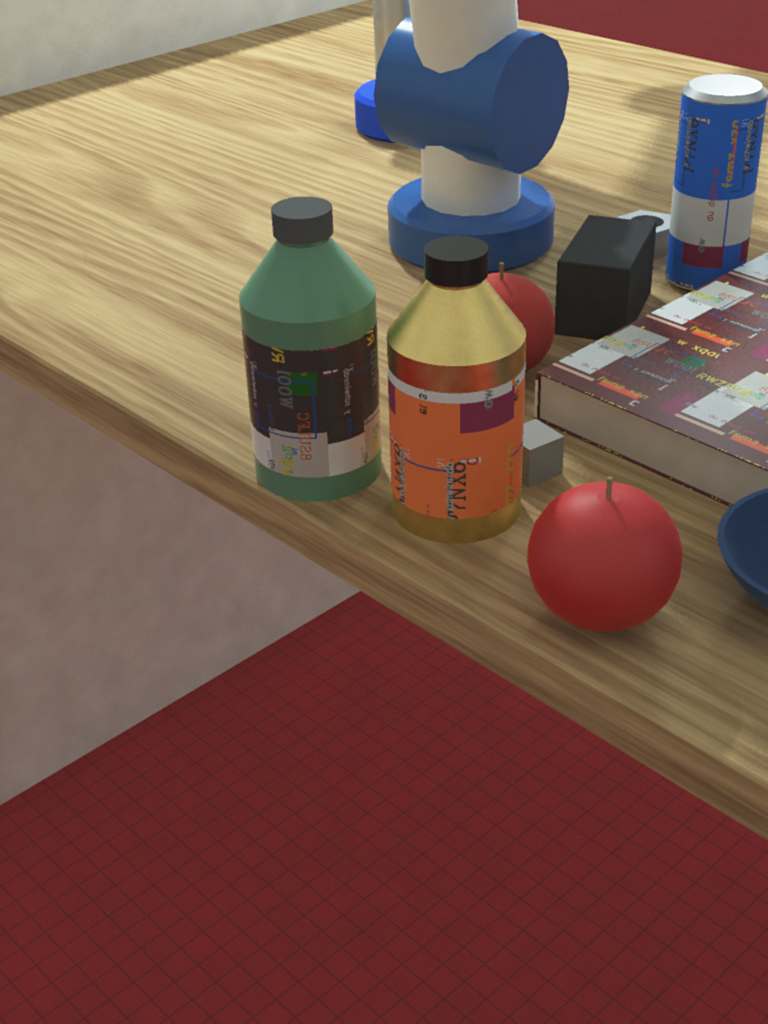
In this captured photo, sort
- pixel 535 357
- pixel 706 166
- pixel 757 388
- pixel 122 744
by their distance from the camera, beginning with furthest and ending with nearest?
pixel 122 744, pixel 706 166, pixel 535 357, pixel 757 388

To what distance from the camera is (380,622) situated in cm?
199.7

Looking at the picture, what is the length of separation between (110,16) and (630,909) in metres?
1.12

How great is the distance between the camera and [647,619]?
60.8cm

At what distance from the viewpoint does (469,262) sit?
2.042 ft

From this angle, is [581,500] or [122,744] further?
[122,744]

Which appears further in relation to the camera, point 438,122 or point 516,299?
point 438,122

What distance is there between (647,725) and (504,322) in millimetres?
198

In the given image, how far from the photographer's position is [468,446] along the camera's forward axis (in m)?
0.65

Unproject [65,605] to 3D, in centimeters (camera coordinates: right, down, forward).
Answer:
(-38.7, 11.4, 166.1)

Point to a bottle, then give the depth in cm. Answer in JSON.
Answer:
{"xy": [311, 360], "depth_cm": 67.5}

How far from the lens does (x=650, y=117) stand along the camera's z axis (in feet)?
4.04

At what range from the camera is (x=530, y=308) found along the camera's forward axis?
2.602ft

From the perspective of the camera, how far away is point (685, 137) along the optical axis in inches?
34.27

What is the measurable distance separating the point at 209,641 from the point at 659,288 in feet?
3.55

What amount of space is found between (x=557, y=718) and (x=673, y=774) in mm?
1250

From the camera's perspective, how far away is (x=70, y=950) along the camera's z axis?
5.000 feet

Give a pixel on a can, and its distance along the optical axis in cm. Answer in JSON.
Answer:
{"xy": [714, 178], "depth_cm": 87.0}

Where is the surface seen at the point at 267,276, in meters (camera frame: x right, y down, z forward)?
(-0.057, -0.116, 0.672)
